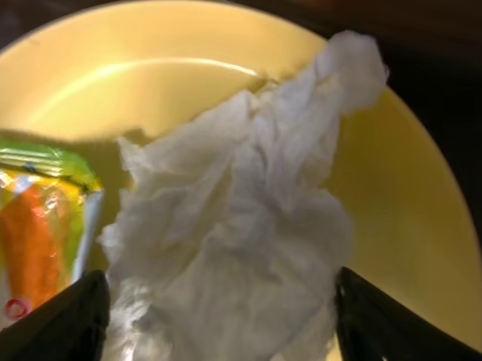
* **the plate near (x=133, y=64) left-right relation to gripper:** left
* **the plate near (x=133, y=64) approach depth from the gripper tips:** 3.9 centimetres
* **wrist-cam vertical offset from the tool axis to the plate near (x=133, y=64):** up 6.1 centimetres
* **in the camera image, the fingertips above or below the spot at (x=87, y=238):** below
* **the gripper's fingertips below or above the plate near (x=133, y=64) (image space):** below
